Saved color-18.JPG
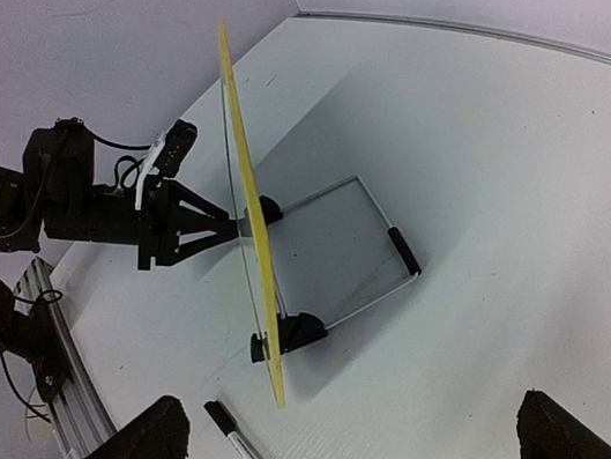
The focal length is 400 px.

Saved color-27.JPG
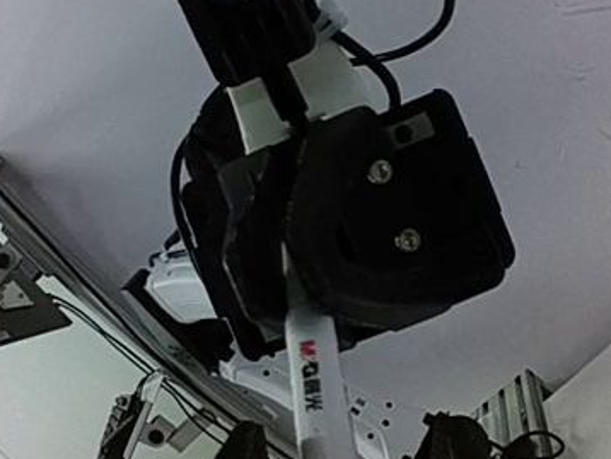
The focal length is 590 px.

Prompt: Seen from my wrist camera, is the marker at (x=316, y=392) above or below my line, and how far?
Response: 5 millimetres up

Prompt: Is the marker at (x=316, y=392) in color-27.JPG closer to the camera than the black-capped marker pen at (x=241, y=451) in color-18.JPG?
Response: yes

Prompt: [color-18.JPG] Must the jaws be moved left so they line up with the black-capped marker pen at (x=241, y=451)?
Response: yes

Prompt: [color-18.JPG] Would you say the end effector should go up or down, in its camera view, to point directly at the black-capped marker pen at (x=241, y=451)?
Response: down

